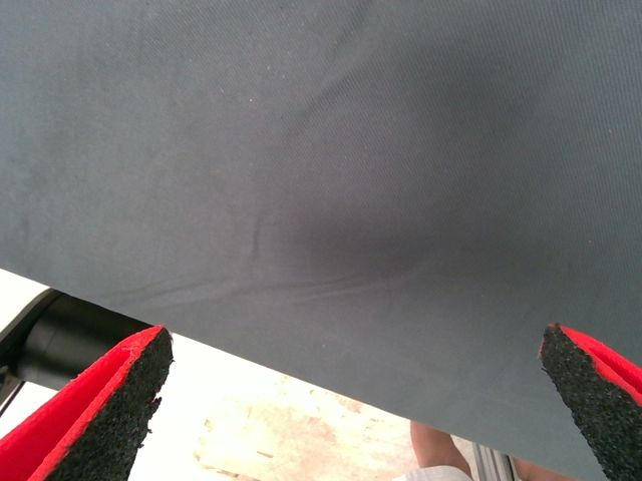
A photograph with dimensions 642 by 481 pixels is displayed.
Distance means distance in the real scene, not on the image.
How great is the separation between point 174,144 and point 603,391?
17.1cm

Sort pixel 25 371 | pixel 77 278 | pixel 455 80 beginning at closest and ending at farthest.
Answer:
pixel 455 80, pixel 77 278, pixel 25 371

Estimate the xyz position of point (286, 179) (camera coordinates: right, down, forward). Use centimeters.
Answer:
(-1.7, -3.1, 17.4)

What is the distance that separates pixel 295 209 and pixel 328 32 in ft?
0.247

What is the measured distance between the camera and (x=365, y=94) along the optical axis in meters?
0.151

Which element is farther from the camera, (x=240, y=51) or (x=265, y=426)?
(x=265, y=426)

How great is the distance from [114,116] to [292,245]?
0.097m

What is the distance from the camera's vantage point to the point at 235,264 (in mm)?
203

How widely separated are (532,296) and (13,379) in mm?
571

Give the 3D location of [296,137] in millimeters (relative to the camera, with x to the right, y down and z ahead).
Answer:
(-12, -46, 163)

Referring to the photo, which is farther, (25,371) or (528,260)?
(25,371)

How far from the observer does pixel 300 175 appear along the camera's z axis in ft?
0.565

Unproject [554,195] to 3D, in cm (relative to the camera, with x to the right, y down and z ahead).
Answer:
(9.9, -2.2, 16.5)

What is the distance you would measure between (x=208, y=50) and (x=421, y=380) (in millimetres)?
210

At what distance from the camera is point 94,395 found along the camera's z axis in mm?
71

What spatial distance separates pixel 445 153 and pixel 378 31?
0.054 meters

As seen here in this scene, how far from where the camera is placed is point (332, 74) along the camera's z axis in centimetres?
14.8

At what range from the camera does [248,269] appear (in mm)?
204

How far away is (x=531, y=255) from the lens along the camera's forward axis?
0.182 m

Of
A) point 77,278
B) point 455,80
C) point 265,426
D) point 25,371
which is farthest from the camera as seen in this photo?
point 265,426

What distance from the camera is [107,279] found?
0.714 ft

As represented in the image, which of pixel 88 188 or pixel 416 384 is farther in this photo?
pixel 416 384

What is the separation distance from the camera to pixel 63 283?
0.223 m
